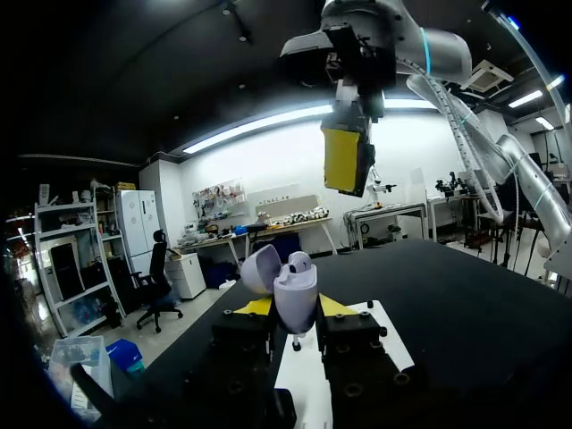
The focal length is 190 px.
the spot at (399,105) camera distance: 2.4 m
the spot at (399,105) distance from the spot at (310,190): 2.2 m
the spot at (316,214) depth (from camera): 2.8 m
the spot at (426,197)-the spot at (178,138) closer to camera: the spot at (426,197)
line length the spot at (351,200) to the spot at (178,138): 3.5 m
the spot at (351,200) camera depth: 3.0 m
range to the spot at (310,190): 3.1 m
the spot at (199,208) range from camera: 3.3 m
